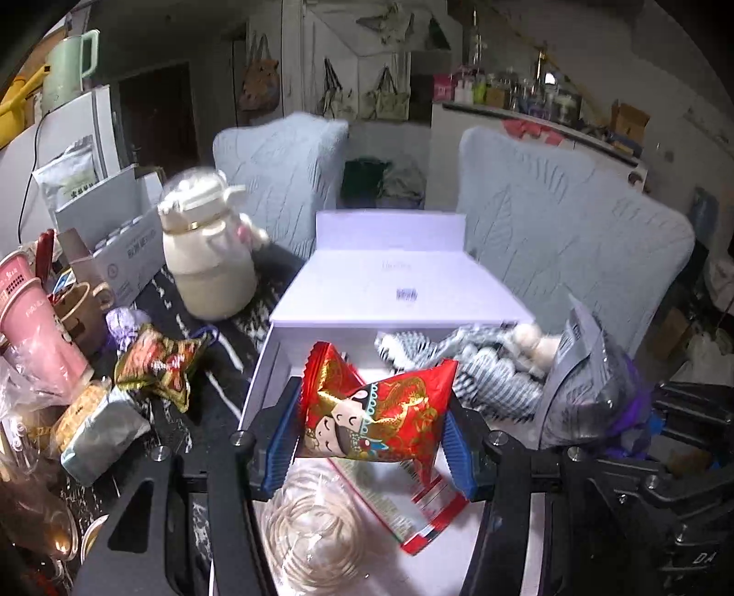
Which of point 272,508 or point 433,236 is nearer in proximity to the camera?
point 272,508

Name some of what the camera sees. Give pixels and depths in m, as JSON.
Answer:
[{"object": "lavender box", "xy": [399, 294], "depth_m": 0.254}]

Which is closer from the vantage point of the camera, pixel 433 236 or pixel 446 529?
pixel 446 529

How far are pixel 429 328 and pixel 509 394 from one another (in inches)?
3.52

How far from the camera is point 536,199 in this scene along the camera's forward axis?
1.206 feet

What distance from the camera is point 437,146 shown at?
134.4 centimetres

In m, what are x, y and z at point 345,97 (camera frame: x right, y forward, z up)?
(-0.146, 1.560, 1.488)

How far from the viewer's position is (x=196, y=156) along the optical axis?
263.4 cm

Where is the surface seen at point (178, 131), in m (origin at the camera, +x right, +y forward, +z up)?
(-2.222, 2.273, 2.121)

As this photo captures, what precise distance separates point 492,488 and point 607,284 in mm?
443

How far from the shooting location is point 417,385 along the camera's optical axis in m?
0.097

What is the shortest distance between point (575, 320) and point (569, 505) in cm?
7.1

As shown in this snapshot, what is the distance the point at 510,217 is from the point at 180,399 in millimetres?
497

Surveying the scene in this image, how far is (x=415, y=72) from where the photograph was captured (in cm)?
175.8

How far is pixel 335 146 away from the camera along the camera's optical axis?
1.041 feet

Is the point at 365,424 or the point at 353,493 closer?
the point at 365,424

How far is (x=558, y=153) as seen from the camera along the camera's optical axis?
0.348 metres

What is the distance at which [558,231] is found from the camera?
0.359 metres
